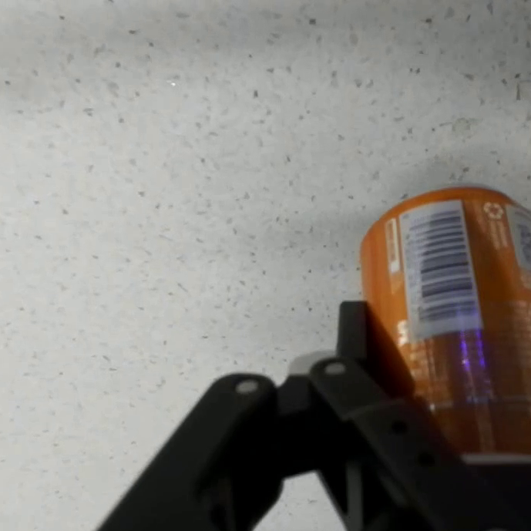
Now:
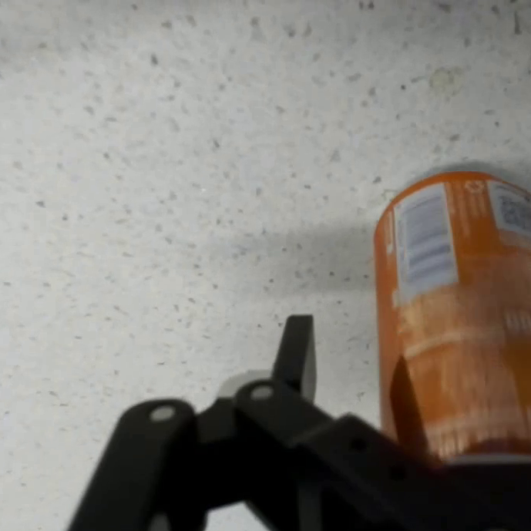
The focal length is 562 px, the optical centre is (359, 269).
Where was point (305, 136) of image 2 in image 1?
[356, 158]
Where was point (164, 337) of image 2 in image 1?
[214, 313]
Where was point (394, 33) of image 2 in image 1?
[431, 91]
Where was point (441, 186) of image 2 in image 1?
[458, 205]
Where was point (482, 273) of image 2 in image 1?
moved
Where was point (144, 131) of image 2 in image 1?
[237, 144]
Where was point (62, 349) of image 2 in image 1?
[127, 317]
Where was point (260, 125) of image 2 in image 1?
[325, 147]
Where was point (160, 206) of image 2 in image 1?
[236, 203]
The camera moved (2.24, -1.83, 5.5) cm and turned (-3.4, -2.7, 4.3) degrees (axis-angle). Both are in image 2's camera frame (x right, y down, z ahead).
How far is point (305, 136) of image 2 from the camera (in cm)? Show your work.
Same point in image 1: (356, 158)
Lens distortion: small
With the camera's turn undone = (356, 158) rotated by (3.4, 2.7, -4.3) degrees = (373, 122)
Disparity in x = 373 - 305 = 68 px
Pixels from centre = 373 - 359 = 14 px
Depth = (focal length * move right - pixels from centre * move ahead) / disparity = (562 * 2.24 - 14 * 5.5) / 68 = (1258.88 - 77) / 68 = 1181.88 / 68 = 17.4 cm
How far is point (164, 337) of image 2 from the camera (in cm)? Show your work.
Same point in image 1: (214, 313)
Lens distortion: small
With the camera's turn undone = (214, 313) rotated by (3.4, 2.7, -4.3) degrees = (245, 289)
Disparity in x = 245 - 164 = 81 px
Pixels from centre = 245 - 359 = -114 px
Depth = (focal length * move right - pixels from centre * move ahead) / disparity = (562 * 2.24 - (-114) * 5.5) / 81 = (1258.88 - (-627)) / 81 = 1885.88 / 81 = 23.3 cm
